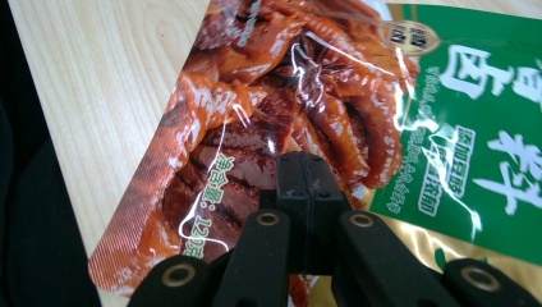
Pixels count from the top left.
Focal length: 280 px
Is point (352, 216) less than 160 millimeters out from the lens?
yes
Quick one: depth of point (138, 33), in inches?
I'd estimate 5.8 inches.
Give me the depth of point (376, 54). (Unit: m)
The depth is 0.129 meters.
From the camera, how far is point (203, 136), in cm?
That's 11.6 centimeters.
